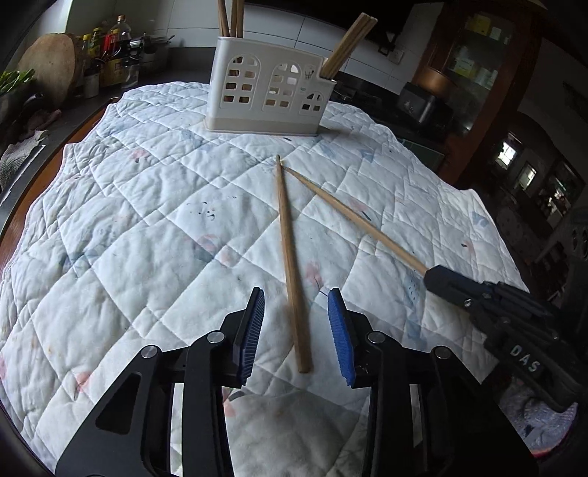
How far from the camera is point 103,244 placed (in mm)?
130

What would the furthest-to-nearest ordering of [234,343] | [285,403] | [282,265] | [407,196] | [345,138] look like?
1. [345,138]
2. [407,196]
3. [282,265]
4. [285,403]
5. [234,343]

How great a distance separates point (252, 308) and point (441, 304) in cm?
18.7

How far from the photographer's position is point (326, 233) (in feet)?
0.673

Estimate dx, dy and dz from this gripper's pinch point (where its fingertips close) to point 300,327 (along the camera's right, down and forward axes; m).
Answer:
(0.002, 0.023, 0.006)

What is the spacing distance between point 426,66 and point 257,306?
1384mm

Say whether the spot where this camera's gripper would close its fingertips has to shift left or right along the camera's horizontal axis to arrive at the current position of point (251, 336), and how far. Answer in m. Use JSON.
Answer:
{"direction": "left", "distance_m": 0.018}

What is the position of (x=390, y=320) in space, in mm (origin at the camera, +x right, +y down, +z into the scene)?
(74, 66, 160)

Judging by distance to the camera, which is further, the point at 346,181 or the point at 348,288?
the point at 346,181

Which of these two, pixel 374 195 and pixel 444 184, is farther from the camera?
pixel 444 184

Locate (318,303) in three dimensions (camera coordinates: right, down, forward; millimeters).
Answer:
(15, 47, 156)

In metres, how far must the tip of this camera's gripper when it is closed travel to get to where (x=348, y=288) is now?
0.058

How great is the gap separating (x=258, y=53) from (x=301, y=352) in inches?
12.75

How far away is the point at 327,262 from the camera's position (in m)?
0.182

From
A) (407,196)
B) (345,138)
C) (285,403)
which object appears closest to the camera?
(285,403)

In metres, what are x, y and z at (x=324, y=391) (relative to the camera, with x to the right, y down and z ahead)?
(0.017, 0.092, 0.112)

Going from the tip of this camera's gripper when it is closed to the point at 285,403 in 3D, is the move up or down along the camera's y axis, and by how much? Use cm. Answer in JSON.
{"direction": "down", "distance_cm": 5.8}

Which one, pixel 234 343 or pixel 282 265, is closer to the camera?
pixel 234 343

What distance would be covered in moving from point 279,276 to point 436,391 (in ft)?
0.422

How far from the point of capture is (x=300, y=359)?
12.3 centimetres

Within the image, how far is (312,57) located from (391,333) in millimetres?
345

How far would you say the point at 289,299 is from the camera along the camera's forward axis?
15.0 cm

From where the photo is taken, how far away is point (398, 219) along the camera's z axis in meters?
0.263

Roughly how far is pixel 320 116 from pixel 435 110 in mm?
963

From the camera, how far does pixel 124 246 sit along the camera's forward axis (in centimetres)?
13.6

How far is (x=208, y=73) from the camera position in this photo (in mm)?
733

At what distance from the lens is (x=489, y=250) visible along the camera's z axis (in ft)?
0.906
